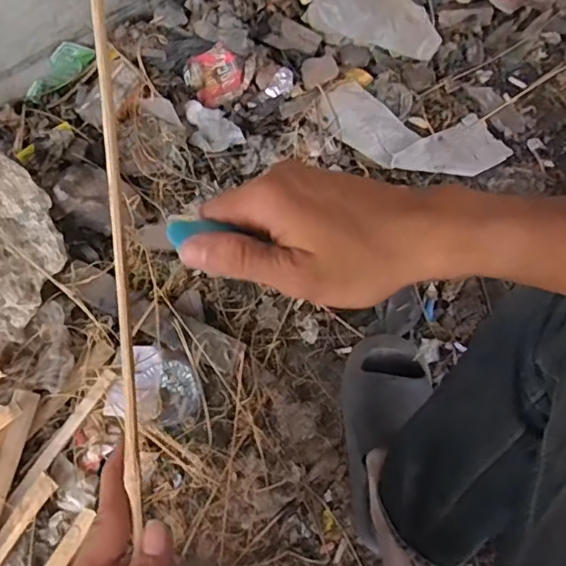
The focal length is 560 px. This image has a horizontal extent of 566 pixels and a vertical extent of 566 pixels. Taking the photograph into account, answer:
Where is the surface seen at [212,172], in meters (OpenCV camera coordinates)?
(-0.114, -0.179, 0.893)

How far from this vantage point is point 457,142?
0.932 meters

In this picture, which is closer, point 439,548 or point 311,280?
point 311,280

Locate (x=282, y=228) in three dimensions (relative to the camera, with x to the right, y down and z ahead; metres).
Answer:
(-0.001, -0.028, 0.291)

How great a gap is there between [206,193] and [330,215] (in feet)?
2.031

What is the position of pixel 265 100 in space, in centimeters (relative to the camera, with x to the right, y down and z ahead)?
(-3.1, -31.1, 95.5)

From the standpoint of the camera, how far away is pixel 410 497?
618 mm

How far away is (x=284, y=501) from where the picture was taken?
728mm

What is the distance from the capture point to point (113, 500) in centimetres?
29.6

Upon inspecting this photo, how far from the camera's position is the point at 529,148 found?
93.2 cm

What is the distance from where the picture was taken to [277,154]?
90.1 centimetres

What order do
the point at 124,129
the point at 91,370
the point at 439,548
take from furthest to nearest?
the point at 124,129, the point at 91,370, the point at 439,548

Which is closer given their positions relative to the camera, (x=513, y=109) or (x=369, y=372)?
(x=369, y=372)

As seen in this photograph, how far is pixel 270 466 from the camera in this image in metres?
0.733

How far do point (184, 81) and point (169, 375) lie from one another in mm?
490

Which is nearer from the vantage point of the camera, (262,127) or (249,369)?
(249,369)

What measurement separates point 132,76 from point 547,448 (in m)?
0.780

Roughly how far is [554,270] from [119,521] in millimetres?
262

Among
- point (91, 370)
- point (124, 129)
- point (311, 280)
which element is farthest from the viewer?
point (124, 129)

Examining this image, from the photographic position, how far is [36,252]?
0.761 meters

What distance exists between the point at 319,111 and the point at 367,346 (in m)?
0.412

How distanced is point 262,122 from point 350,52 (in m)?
0.197

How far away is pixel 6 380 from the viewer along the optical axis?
0.722m
